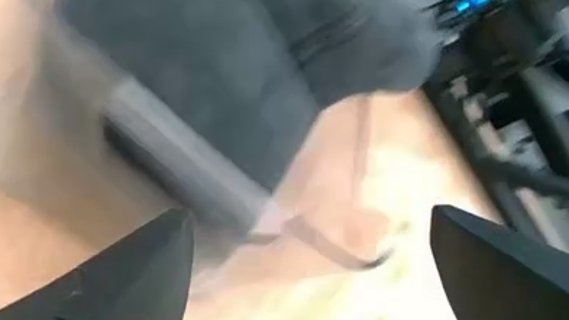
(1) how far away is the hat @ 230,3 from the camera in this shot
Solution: Close to 182 mm.
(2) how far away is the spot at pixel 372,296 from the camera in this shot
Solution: Close to 354 mm.
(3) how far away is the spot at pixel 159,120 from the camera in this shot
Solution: Close to 183 mm.
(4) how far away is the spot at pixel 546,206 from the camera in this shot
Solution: Close to 680 mm.
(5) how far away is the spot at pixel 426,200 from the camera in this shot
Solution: Close to 489 mm.
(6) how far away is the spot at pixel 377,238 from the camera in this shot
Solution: Close to 394 mm.
